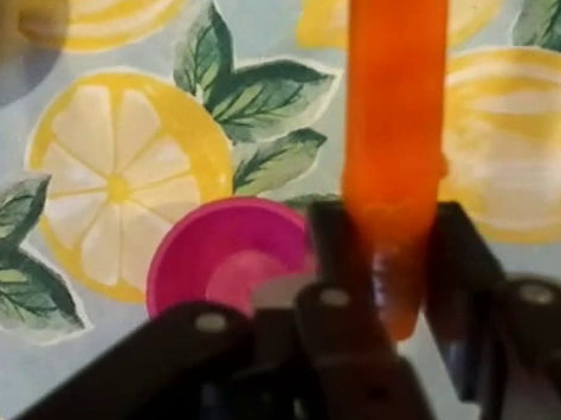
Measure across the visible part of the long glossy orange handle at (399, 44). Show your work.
Real span ≈ 1.6 cm
Opposite edges: (349, 42), (445, 46)
Apparent span = sqrt((445 - 349)^2 + (46 - 42)^2) = 96 px
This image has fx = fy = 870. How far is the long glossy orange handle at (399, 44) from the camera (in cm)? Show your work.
Depth = focal length * real span / apparent span = 870 * 1.6 / 96 = 14.5 cm
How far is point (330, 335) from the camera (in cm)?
11.8
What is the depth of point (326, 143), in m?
0.301
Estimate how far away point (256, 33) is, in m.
0.309
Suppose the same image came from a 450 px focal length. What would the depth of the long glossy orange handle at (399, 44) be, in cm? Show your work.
Depth = focal length * real span / apparent span = 450 * 1.6 / 96 = 7.5 cm
